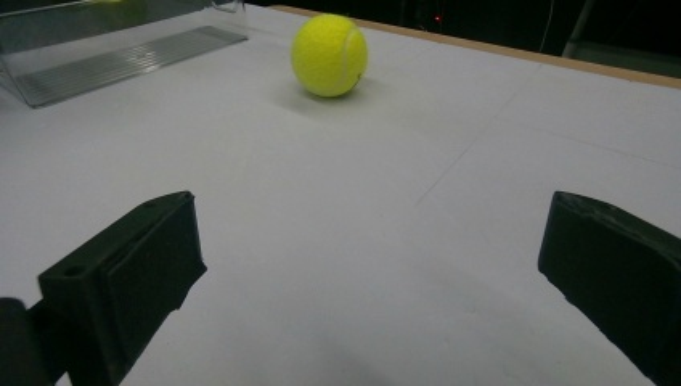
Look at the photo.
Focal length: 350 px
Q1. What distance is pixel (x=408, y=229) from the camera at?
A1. about 189 mm

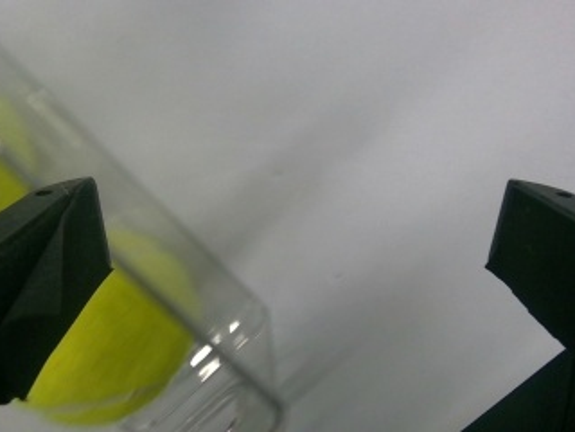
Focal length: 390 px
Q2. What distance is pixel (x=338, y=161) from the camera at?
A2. about 177 mm

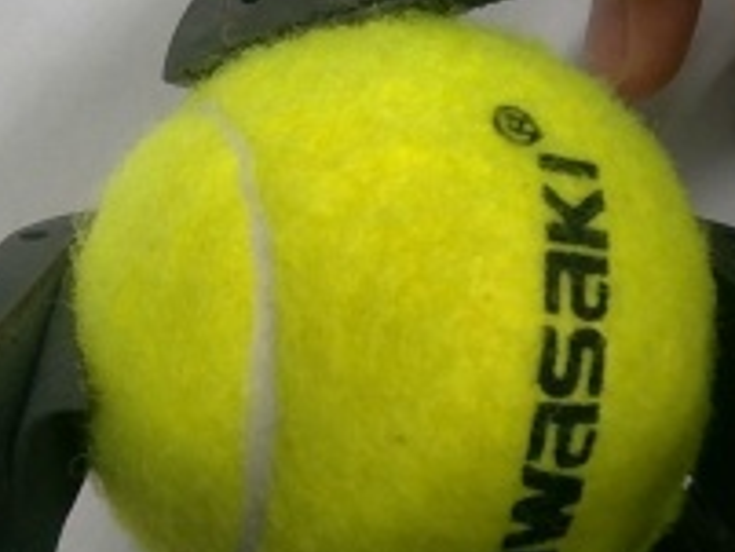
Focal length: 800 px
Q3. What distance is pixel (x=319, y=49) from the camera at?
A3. about 61 mm

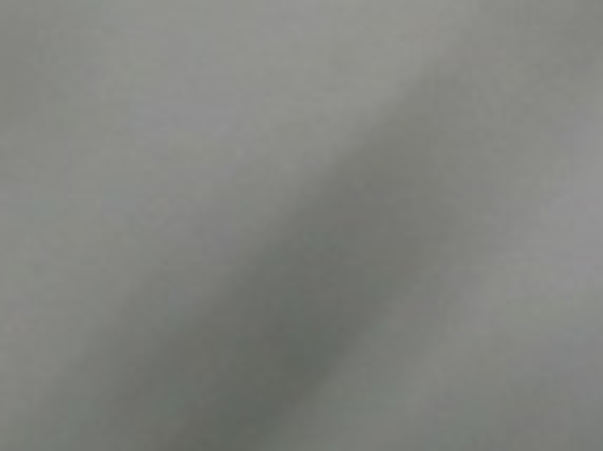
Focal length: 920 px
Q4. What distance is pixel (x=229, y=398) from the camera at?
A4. about 160 mm

